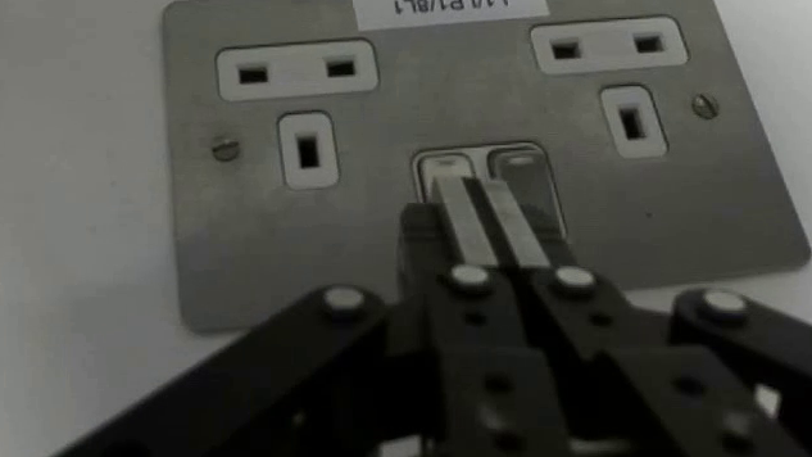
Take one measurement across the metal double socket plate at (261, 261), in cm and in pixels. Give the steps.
Real size ≈ 14.7 cm
Edges: (169, 169), (756, 109)
Apparent size = √((756 - 169)² + (169 - 109)²) = 590 px
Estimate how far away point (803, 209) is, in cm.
21.1
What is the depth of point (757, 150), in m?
0.216
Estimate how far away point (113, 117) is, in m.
0.214
